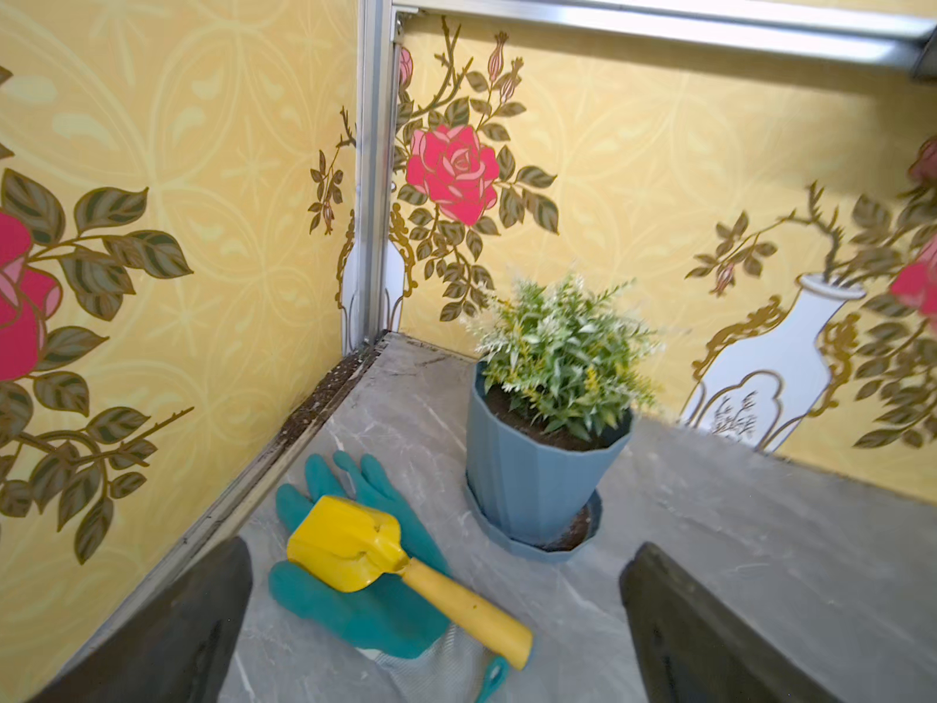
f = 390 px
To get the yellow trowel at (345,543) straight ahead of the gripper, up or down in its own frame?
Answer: down
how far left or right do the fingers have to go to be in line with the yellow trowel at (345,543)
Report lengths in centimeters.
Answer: left 6.4
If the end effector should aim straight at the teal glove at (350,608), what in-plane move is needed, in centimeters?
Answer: left 5.5, then down 19.4
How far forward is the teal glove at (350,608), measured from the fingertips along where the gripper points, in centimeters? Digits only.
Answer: 10.5
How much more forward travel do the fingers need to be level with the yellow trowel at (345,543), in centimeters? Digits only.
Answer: 14.3
